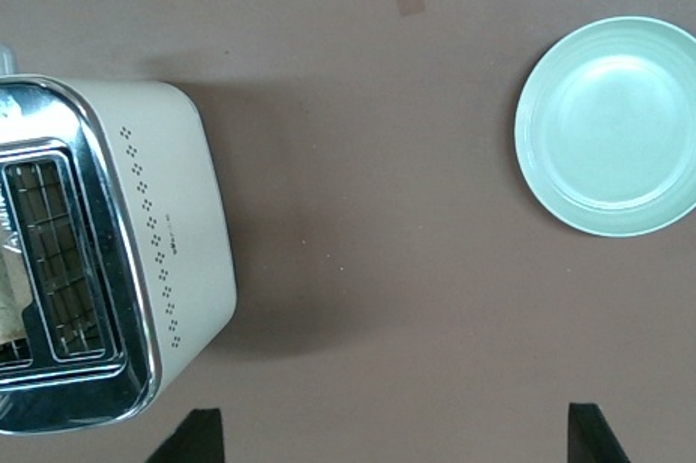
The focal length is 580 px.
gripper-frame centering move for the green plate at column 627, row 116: Right by 7.4 inches, up by 4.1 inches.
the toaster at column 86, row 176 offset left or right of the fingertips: Left by 8.6 inches.
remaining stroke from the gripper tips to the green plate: 15.3 inches.
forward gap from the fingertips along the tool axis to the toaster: 8.7 inches.
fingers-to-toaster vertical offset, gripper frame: Up by 2.3 inches.
